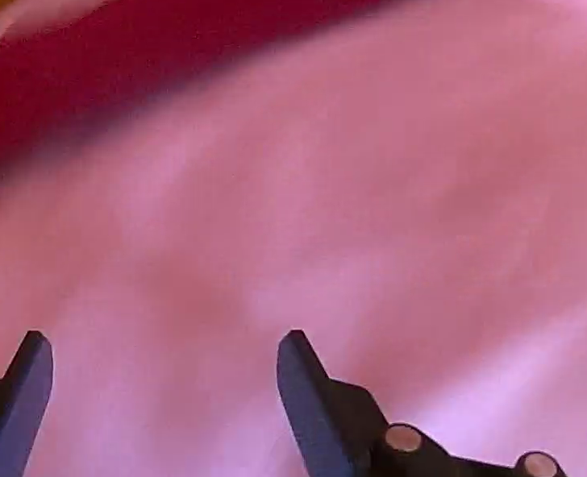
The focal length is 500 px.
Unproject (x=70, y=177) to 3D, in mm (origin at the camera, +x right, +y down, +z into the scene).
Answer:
(-104, -29, 216)

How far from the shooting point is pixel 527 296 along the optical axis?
5.75 inches

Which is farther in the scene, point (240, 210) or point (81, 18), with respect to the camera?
point (81, 18)

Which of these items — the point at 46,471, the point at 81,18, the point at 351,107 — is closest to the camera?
the point at 46,471

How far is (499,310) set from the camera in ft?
0.48

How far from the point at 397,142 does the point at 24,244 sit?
0.548ft

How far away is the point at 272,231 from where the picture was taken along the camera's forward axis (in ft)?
0.58

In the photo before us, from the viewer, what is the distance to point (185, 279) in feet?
0.58

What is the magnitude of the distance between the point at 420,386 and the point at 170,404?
0.08m

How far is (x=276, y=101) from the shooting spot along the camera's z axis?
20.5 cm

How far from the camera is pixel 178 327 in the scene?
0.17 metres

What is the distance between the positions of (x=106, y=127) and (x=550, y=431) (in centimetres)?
22.5

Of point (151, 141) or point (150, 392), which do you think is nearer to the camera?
point (150, 392)

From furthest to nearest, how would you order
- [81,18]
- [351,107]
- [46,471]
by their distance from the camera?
[81,18] → [351,107] → [46,471]

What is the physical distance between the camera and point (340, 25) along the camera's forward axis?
0.22m

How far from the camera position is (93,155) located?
0.719 ft

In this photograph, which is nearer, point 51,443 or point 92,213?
point 51,443

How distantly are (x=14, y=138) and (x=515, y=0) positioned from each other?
273 mm

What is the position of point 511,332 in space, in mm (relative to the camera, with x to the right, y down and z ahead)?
(69, 28, 143)

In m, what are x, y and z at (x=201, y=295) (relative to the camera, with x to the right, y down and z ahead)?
(-0.032, 0.020, 0.172)

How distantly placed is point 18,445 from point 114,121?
18.0 centimetres

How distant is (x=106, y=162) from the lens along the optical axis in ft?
0.70

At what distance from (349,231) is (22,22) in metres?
0.31
